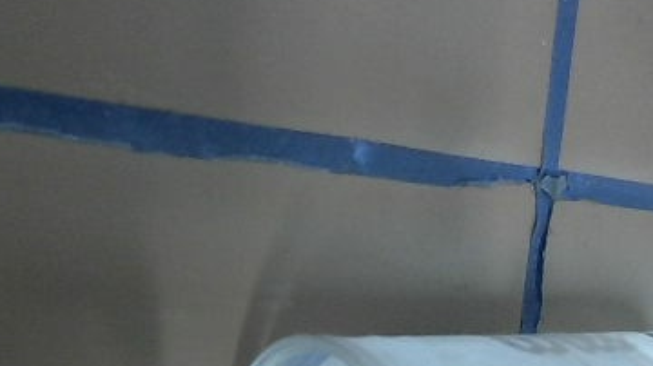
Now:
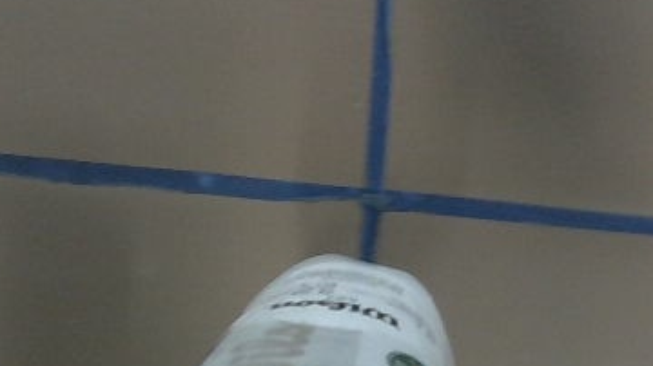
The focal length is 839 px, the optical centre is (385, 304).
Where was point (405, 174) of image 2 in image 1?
[582, 147]
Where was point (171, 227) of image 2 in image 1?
[315, 229]
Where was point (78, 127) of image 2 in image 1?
[183, 47]
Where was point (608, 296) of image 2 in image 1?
out of view
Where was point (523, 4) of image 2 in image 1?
out of view
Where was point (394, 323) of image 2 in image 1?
moved
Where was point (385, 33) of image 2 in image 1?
out of view
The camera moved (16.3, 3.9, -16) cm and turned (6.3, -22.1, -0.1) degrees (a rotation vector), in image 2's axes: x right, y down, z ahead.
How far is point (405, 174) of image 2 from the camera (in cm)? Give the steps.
Same point in image 1: (582, 147)
Lens distortion: small
Corrected for the turn = (582, 147) rotated by (-6.3, 22.1, 0.1) degrees = (973, 222)
Disparity in x = 973 - 405 = 568 px
Pixels from centre = 973 - 385 = 588 px
Depth = (focal length * move right - pixels from centre * move ahead) / disparity = (839 * 16.3 - 588 * (-16)) / 568 = (13675.7 - (-9408)) / 568 = 23083.7 / 568 = 40.6 cm
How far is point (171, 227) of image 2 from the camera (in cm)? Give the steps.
Same point in image 1: (315, 229)
Lens distortion: small
Corrected for the turn = (315, 229) rotated by (-6.3, 22.1, 0.1) degrees = (647, 322)
Disparity in x = 647 - 171 = 476 px
Pixels from centre = 647 - 385 = 262 px
Depth = (focal length * move right - pixels from centre * move ahead) / disparity = (839 * 16.3 - 262 * (-16)) / 476 = (13675.7 - (-4192)) / 476 = 17867.7 / 476 = 37.5 cm
